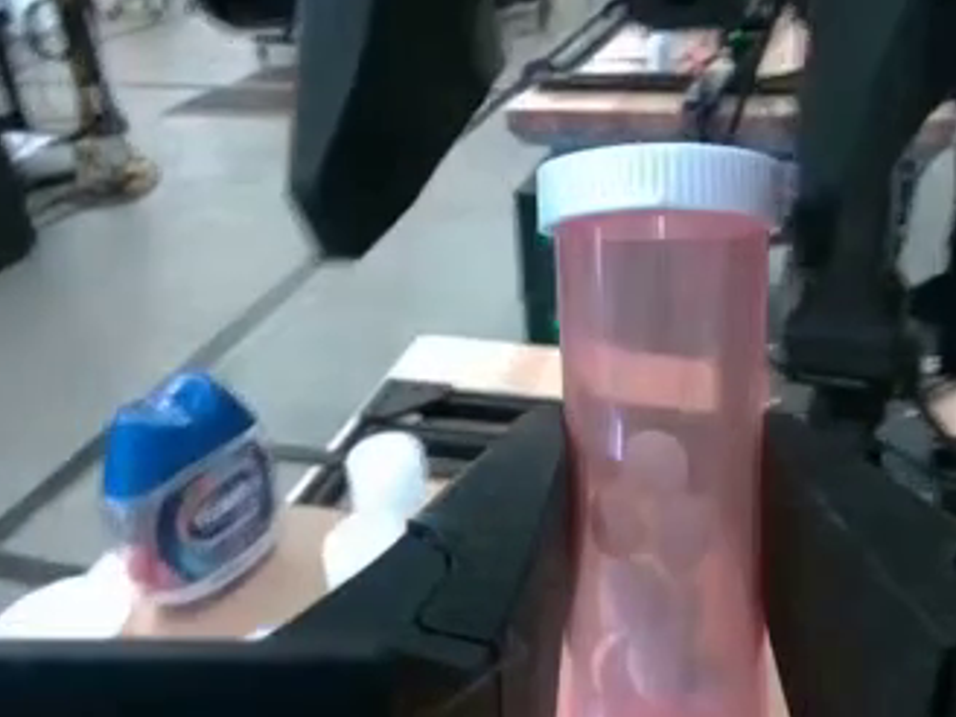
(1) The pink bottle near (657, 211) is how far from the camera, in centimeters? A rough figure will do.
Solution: Roughly 10cm.
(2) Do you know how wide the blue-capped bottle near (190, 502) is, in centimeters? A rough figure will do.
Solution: 7cm or so.
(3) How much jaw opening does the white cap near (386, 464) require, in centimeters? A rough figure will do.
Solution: About 3cm across.
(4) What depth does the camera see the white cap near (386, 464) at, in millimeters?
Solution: Looks like 403mm.
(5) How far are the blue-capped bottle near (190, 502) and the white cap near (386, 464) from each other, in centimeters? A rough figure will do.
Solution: I get 8cm.
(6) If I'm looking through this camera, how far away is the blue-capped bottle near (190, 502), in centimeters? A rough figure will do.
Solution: 40cm or so.
